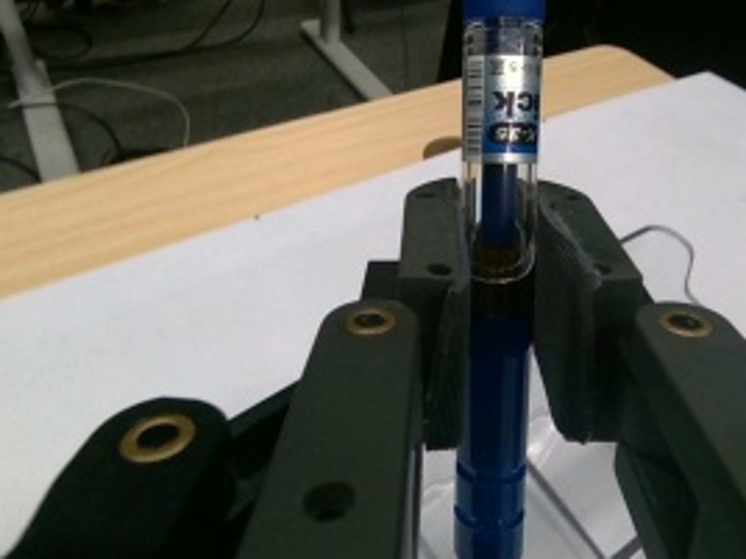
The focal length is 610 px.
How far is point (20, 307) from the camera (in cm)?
25.0
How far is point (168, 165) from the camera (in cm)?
35.7
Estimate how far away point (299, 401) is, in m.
0.06
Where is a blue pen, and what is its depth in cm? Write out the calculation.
Position in the image: (496, 468)
Endpoints: (466, 226), (533, 228)
Span in pixels = √((533 − 466)² + (228 − 226)²) = 67 px
Physical span ≈ 1.1 cm
Distance = focal length × physical span ÷ span in pixels = 610 × 1.1 ÷ 67 = 10.0 cm
